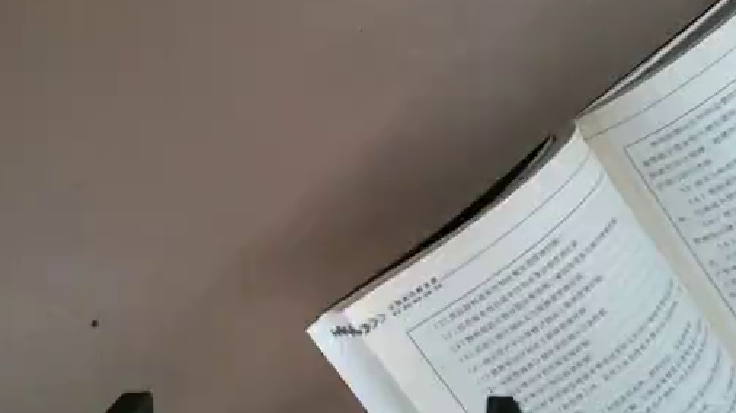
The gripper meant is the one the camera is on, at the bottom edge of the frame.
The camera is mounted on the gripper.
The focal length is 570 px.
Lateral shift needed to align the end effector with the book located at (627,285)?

It's 13.0 cm right.

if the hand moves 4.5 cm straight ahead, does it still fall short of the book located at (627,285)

yes

